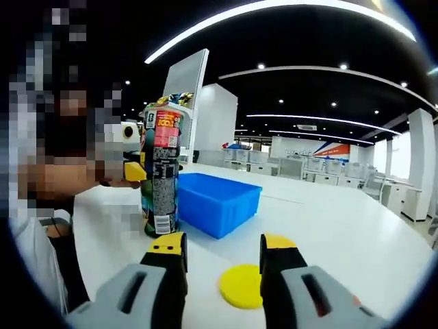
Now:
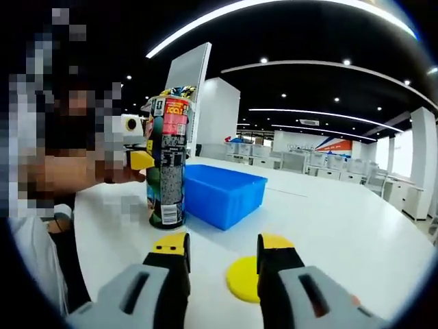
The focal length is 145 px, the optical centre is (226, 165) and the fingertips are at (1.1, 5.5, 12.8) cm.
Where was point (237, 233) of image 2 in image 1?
[231, 241]
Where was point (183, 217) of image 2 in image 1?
[177, 227]
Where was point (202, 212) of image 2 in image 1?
[196, 221]
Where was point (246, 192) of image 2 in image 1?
[240, 202]
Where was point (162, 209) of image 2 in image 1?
[155, 220]
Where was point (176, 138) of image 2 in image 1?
[167, 151]
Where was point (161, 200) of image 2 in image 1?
[153, 211]
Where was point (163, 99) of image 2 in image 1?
[155, 112]
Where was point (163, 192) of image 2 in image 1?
[156, 203]
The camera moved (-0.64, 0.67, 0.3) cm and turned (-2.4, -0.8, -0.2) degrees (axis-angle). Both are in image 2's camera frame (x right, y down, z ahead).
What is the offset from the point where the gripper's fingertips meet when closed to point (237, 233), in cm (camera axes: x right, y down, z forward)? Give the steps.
Match in image 1: (231, 241)
Lens distortion: small
Corrected for the turn = (231, 241) rotated by (2.4, 0.8, 0.2) degrees = (233, 233)
Parallax in x = 233 − 237 = -4 px, too small to triangulate
Depth ≈ 22.6 cm
Right of the camera ≈ 1.8 cm
Down from the camera ≈ 11.6 cm
From the fingertips = (right, down, depth) − fingertips = (1.8, 11.6, 22.6) − (1.1, 5.5, 12.8) = (0.7, 6.1, 9.8) cm
Between the fingers? no
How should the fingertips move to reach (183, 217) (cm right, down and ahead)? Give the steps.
Match in image 1: (177, 227)
Lens distortion: too large to triangulate
Depth ≈ 22.6 cm
Right of the camera ≈ -7.2 cm
Down from the camera ≈ 8.9 cm
From the fingertips = (right, down, depth) − fingertips = (-7.2, 8.9, 22.6) − (1.1, 5.5, 12.8) = (-8.3, 3.4, 9.8) cm
Between the fingers? no
